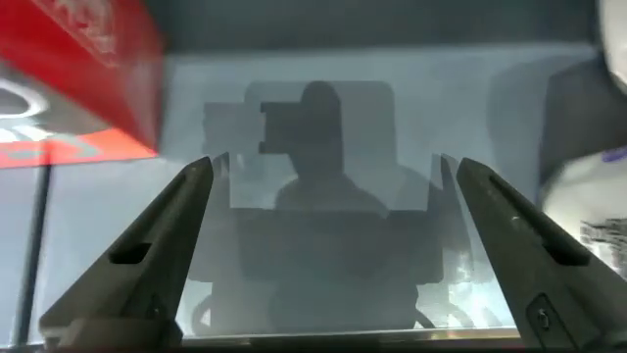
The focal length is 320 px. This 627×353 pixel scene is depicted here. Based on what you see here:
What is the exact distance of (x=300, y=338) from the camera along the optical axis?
132 mm

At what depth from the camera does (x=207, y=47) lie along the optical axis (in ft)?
0.533

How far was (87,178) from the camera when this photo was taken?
0.148m

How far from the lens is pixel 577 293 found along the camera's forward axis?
0.226ft

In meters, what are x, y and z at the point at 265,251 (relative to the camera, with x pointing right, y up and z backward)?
(-0.023, -0.031, -0.140)

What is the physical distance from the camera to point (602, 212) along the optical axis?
0.105 meters

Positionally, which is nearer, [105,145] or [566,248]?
[566,248]

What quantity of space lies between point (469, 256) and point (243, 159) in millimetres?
111

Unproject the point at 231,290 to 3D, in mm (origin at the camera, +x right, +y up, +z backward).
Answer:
(-36, -46, -136)

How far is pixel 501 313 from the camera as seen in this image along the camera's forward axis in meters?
0.135

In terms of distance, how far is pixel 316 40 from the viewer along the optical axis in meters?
0.164

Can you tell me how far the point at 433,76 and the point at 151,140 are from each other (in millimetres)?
139

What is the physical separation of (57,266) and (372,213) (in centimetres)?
14.1

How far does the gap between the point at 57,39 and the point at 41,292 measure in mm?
109

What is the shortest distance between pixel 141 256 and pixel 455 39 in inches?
6.70

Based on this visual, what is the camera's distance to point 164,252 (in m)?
0.082

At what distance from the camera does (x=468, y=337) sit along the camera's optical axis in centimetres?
13.3

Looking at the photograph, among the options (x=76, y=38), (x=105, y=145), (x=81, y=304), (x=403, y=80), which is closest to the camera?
(x=81, y=304)

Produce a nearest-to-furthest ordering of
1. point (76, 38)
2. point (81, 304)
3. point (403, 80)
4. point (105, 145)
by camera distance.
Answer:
point (81, 304), point (76, 38), point (105, 145), point (403, 80)

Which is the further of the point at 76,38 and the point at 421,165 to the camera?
the point at 421,165

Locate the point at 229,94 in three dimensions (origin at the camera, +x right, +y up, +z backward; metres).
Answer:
(-0.043, 0.043, -0.157)

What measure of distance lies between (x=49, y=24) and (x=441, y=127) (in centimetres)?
15.0

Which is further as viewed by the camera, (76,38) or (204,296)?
(204,296)
